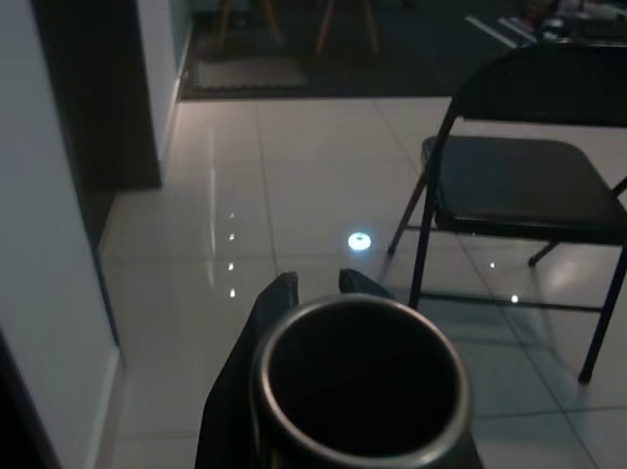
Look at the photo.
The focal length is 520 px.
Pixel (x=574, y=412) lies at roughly 97.1 cm from the camera.
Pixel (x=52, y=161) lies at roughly 67.3 cm from the camera.
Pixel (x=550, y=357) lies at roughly 107.1 cm from the camera.
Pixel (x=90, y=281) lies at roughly 80.7 cm from the camera.
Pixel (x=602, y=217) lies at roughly 89.3 cm from the camera.
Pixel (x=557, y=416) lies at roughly 96.1 cm from the camera.
